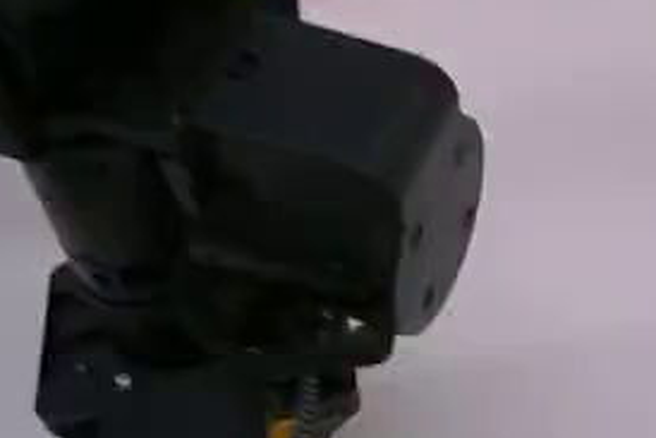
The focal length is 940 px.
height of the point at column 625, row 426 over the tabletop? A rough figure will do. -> 0.00 m.
